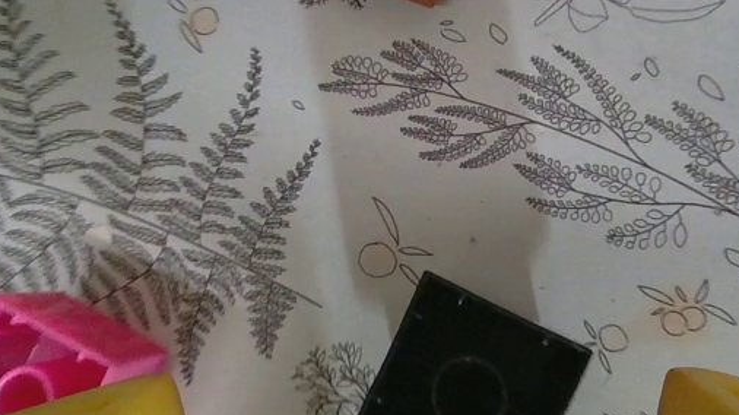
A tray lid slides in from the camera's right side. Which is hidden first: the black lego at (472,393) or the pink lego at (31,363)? The black lego.
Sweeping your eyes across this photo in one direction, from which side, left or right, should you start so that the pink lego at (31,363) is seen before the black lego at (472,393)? Left.
